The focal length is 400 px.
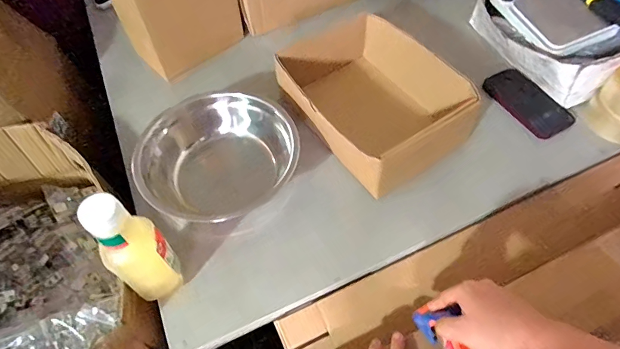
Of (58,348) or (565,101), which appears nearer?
(58,348)

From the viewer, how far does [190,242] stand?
597mm

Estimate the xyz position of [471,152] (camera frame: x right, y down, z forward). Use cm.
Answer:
(27.4, -3.7, 67.2)

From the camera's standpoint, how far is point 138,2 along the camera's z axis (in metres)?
0.674

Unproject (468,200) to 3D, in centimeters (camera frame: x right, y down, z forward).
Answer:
(26.5, 4.3, 66.1)

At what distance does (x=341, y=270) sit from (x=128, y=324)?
1.133 feet

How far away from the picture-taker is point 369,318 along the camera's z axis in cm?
58.4

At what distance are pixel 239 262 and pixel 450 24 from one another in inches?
26.88

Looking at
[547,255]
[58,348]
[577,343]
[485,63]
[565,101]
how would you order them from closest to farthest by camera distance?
[577,343], [58,348], [547,255], [565,101], [485,63]

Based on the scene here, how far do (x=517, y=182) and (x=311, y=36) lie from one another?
537 mm

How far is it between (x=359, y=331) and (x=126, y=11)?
678 mm

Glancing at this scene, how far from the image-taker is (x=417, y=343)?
0.525 m

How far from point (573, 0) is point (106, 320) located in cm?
93.3

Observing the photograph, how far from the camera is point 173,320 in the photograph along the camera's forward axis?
52.5cm

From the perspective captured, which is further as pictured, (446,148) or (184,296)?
(446,148)

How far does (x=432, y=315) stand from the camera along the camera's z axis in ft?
1.576

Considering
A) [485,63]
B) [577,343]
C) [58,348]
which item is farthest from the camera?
[485,63]

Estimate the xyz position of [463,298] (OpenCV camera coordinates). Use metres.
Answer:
(0.165, 0.133, 0.425)

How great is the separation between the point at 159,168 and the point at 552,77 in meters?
0.679

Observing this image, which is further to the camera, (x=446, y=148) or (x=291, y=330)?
(x=446, y=148)

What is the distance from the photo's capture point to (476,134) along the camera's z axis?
2.233ft

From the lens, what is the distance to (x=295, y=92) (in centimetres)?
65.7

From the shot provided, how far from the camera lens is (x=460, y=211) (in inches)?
26.26
